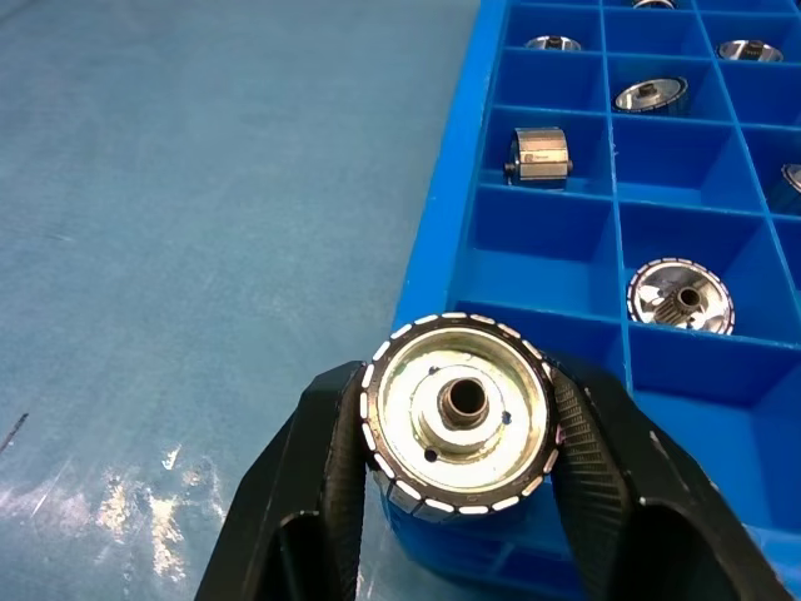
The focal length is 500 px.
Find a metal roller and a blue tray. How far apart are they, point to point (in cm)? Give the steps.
Metal roller: pixel (457, 407), depth: about 9.0 cm
Blue tray: pixel (543, 262), depth: about 20.1 cm
Offset across the image: about 6.0 cm
Depth offset = 20.1 - 9.0 = 11.1 cm
Distance = sqrt(offset across the image^2 + depth offset^2) = sqrt(6.0^2 + 11.1^2) = 12.6 cm
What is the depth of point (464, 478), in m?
0.09
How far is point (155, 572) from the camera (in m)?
0.14
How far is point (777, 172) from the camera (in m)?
0.21
